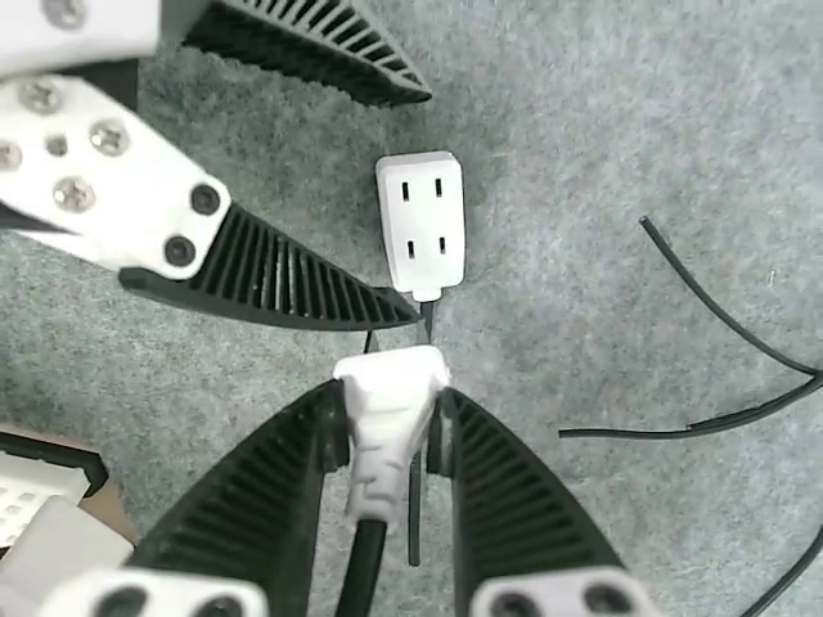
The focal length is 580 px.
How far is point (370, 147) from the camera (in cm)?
21.7
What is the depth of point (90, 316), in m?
0.23
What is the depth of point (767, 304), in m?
0.26
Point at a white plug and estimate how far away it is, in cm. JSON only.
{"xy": [418, 185], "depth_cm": 20.4}
